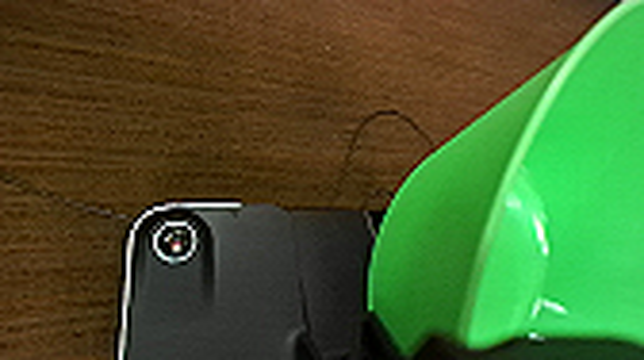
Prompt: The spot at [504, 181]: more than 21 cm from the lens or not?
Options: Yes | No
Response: No

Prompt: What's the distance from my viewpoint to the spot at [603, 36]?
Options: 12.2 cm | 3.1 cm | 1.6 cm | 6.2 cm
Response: 12.2 cm

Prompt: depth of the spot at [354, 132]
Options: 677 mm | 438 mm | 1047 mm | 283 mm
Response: 1047 mm

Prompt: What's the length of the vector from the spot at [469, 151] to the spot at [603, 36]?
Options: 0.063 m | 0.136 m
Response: 0.063 m

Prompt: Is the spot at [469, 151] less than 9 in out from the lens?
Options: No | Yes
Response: Yes

